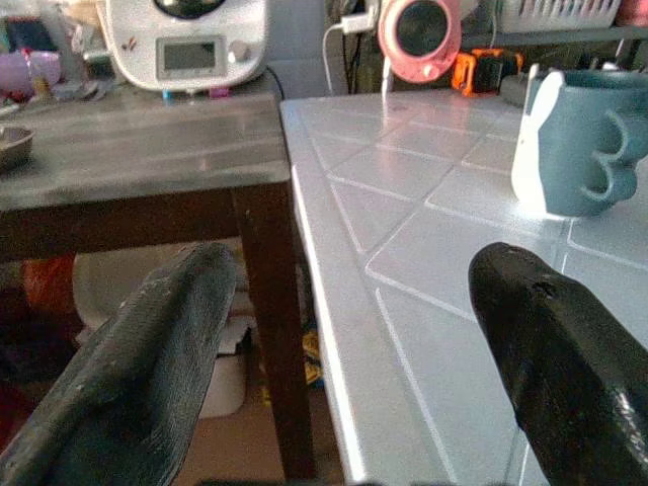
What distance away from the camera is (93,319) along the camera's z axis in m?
0.84

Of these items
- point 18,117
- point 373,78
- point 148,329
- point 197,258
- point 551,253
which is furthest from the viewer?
point 373,78

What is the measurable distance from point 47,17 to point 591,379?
3.697 feet

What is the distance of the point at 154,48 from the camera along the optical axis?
0.72 meters

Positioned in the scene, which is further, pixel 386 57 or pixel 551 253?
pixel 386 57

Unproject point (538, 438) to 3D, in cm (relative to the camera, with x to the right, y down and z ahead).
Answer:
(3.8, 3.5, 7.2)

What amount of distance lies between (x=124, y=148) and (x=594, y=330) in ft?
1.74

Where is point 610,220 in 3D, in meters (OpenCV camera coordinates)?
(0.202, -0.016, 0.290)

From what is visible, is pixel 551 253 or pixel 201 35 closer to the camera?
pixel 551 253

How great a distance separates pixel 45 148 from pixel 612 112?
1.927 feet

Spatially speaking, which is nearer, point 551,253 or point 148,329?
point 148,329

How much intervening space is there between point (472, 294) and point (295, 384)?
578 millimetres

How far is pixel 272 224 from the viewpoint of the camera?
466 mm

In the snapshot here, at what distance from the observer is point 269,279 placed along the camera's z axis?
511 mm

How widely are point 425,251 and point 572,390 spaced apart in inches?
7.94

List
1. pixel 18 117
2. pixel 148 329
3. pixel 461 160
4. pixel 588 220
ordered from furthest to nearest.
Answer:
1. pixel 18 117
2. pixel 461 160
3. pixel 588 220
4. pixel 148 329

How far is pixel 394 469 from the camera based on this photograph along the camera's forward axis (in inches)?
5.49

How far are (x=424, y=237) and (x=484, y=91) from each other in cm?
47.4

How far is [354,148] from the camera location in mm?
455

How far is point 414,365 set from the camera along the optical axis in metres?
0.18

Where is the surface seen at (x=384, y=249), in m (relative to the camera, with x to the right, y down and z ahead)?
(0.037, 0.005, 0.267)

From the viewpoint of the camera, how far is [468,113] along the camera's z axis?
56.7 cm

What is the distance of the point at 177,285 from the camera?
74 mm
